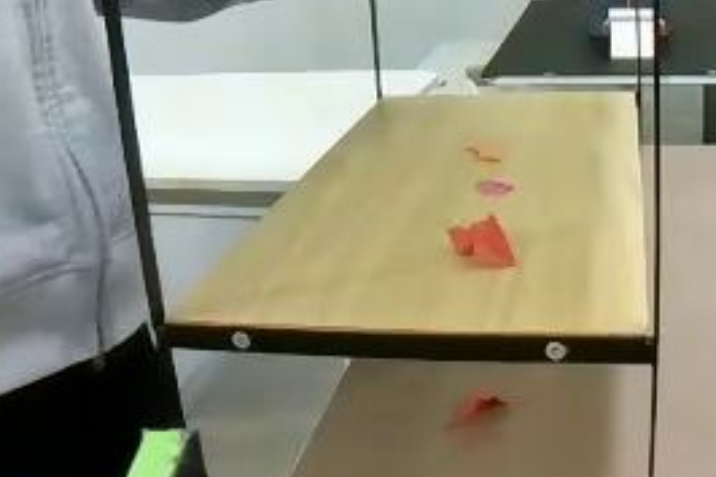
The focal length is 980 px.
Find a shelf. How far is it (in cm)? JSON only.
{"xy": [397, 268], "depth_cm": 43.4}
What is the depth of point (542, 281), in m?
0.41
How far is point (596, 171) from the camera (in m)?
0.54
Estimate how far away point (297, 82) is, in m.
1.62
